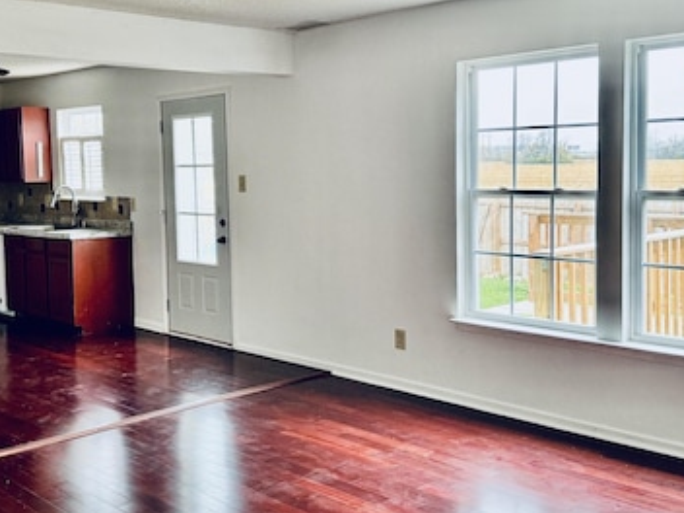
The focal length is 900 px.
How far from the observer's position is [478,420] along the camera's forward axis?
4974 millimetres

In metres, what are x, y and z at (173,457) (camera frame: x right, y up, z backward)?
(-0.83, -0.99, -4.37)

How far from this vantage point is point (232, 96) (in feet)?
21.7

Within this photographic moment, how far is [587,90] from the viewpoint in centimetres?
465

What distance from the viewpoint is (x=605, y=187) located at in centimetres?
455

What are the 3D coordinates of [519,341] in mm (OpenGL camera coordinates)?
(969, -463, -4962)

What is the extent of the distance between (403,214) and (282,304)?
1346 millimetres

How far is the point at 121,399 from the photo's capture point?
546 cm

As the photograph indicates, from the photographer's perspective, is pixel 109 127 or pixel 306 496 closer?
pixel 306 496

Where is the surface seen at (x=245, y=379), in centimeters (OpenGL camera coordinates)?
(-64, -82, -592)

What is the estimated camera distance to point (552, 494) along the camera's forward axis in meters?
3.88

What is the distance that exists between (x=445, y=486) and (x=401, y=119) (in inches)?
93.5

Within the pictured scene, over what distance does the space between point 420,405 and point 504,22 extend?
7.23ft

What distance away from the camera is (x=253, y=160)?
652cm

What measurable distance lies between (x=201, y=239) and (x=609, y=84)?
3666 millimetres

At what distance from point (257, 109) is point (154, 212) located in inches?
65.4

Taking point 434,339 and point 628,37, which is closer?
point 628,37

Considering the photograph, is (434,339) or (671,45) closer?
(671,45)

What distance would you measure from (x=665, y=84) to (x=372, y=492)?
7.73ft

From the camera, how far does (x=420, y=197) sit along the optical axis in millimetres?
5407

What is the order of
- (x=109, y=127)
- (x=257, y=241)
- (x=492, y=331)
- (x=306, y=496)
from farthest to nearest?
(x=109, y=127) > (x=257, y=241) > (x=492, y=331) > (x=306, y=496)

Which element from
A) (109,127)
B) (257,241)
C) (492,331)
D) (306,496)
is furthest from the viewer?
(109,127)

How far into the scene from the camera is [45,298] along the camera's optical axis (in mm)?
7799
